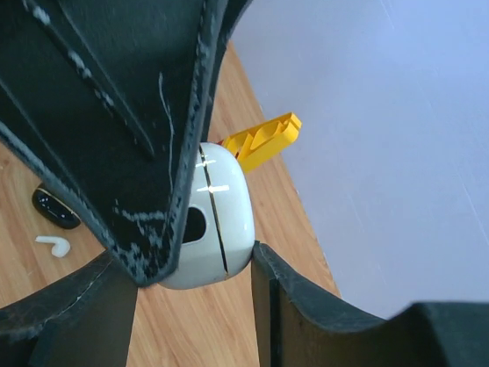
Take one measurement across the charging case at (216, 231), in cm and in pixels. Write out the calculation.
Actual span ≈ 4.8 cm
Opposite edges: (201, 285), (236, 161)
Span in the image = √((236 − 201)² + (285 − 161)²) = 129 px
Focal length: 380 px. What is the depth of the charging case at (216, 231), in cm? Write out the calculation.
Depth = focal length × actual span / span in the image = 380 × 4.8 / 129 = 14.1 cm
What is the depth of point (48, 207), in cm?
35.7
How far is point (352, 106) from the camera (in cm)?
54.5
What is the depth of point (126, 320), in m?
0.12
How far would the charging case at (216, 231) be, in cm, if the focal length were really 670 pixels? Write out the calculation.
Depth = focal length × actual span / span in the image = 670 × 4.8 / 129 = 24.9 cm
